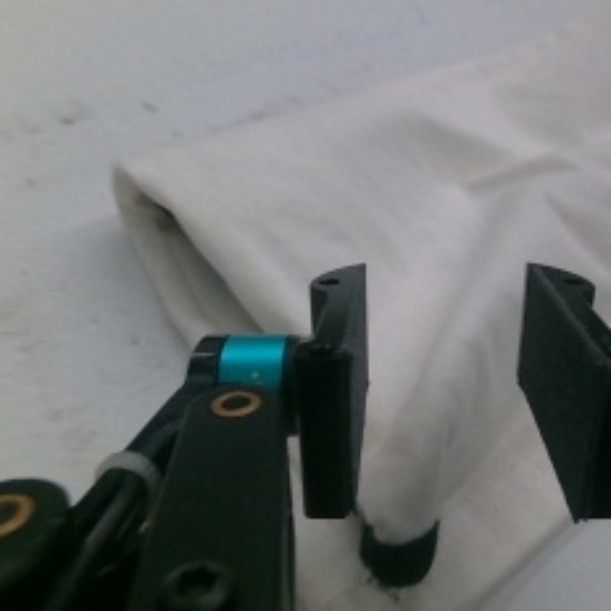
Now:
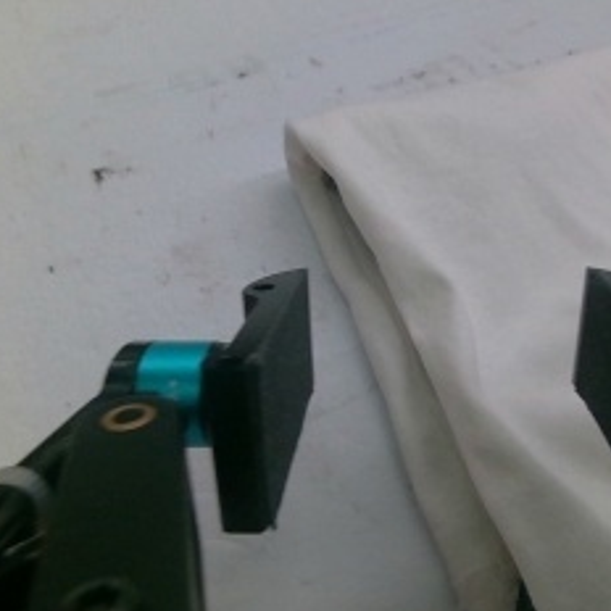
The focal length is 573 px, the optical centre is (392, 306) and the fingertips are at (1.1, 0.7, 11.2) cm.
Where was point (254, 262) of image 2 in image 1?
[83, 314]
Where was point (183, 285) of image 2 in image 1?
out of view
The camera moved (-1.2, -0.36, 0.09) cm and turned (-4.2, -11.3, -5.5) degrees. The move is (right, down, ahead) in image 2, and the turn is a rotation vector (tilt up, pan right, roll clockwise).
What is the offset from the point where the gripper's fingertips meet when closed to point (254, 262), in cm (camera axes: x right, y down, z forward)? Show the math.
Match in image 1: (83, 314)
Lens distortion: small
With the camera's turn undone = (83, 314) rotated by (4.2, 11.3, 5.5) degrees = (218, 251)
Shift in x = 218 − 254 = -36 px
Pixels from centre = 218 − 392 = -174 px
Depth = (focal length × move right − pixels from centre × move ahead) ÷ shift = (573 × (-1.2) − (-174) × 0.09) ÷ (-36) = (-687.6 − (-15.66)) ÷ (-36) = -671.94 ÷ (-36) = 18.7 cm
Right of the camera = (x − centre x) × depth ÷ focal length = (254 − 392) × 18.7 ÷ 573 = -4.5 cm
Down from the camera = (y − centre y) × depth ÷ focal length = (262 − 306) × 18.7 ÷ 573 = -1.4 cm
From the fingertips = (right, down, depth) − fingertips = (-4.5, -1.4, 18.7) − (1.1, 0.7, 11.2) = (-5.6, -2.1, 7.5) cm
Between the fingers? no
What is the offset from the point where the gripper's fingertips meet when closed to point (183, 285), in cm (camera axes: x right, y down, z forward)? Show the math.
Match in image 1: out of view, so can't triangulate
Depth ≈ 17.1 cm
Right of the camera = (x − centre x) × depth ÷ focal length = (183 − 392) × 17.1 ÷ 573 = -6.2 cm
Down from the camera = (y − centre y) × depth ÷ focal length = (285 − 306) × 17.1 ÷ 573 = -0.6 cm
From the fingertips = (right, down, depth) − fingertips = (-6.2, -0.6, 17.1) − (1.1, 0.7, 11.2) = (-7.3, -1.3, 5.9) cm
Between the fingers? no
